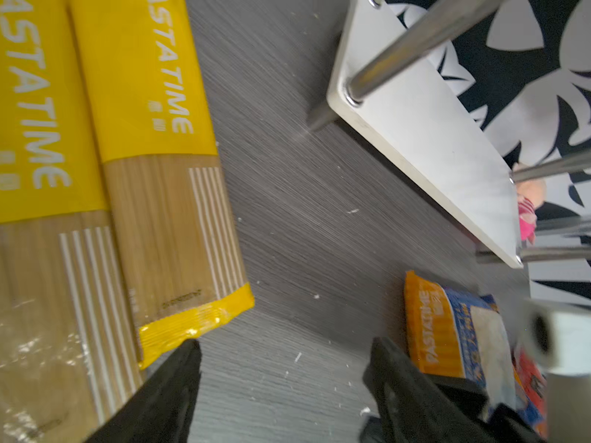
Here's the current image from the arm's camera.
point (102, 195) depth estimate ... 16 cm
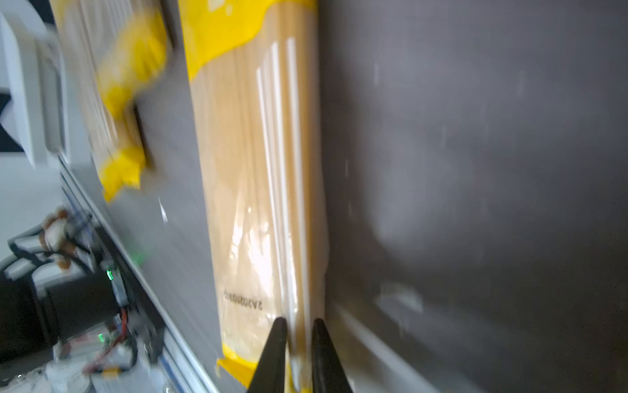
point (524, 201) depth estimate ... 7 cm
